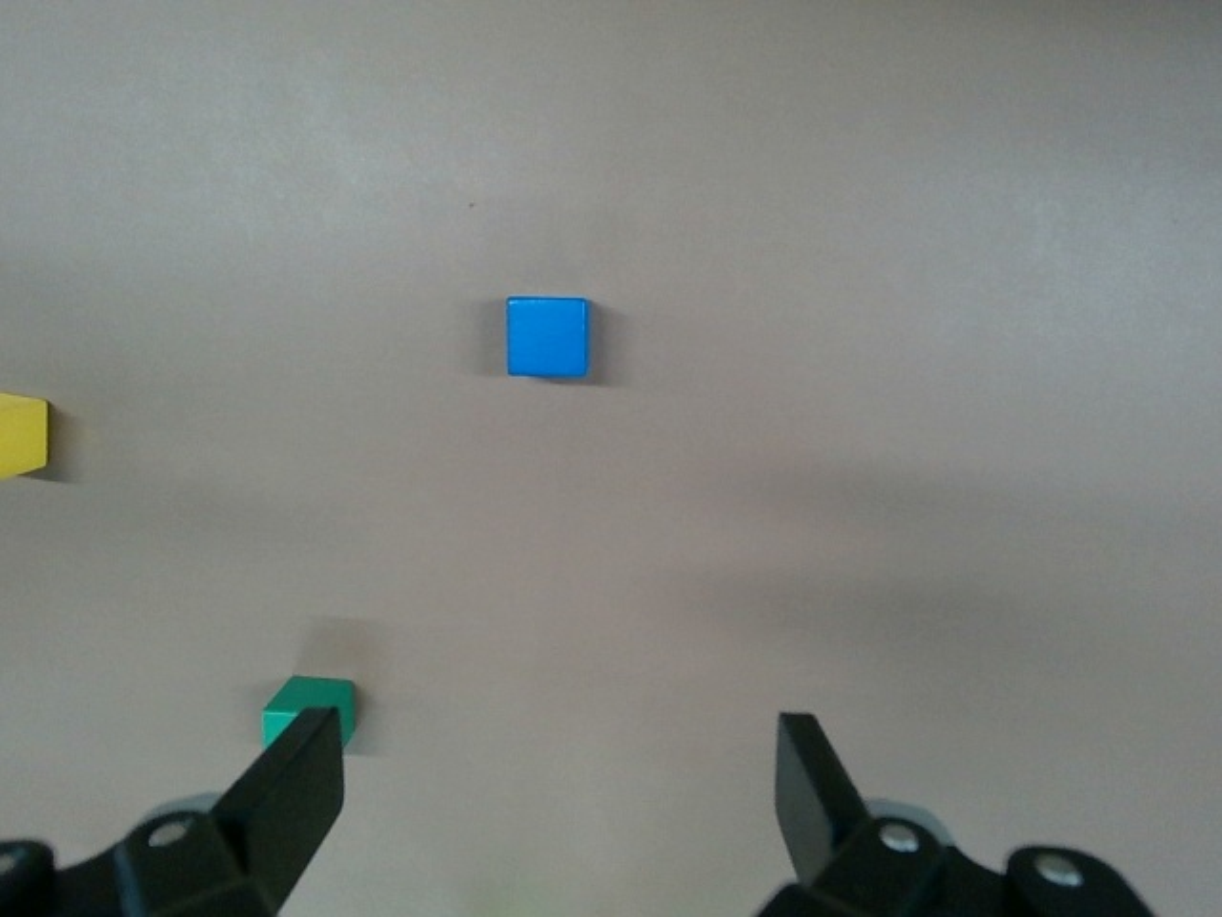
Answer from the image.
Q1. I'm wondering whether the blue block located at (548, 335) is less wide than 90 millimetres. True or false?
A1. true

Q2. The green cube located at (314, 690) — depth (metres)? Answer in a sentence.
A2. The camera is separated from the green cube located at (314, 690) by 0.565 metres.

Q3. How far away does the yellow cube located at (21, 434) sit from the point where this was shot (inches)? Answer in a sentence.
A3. The camera sees the yellow cube located at (21, 434) at a depth of 20.0 inches.

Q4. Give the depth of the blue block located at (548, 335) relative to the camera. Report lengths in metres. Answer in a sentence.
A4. Seen from the camera, the blue block located at (548, 335) lies at a depth of 0.465 metres.

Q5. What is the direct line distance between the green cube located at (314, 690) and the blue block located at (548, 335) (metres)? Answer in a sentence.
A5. The green cube located at (314, 690) and the blue block located at (548, 335) are 0.334 metres apart.

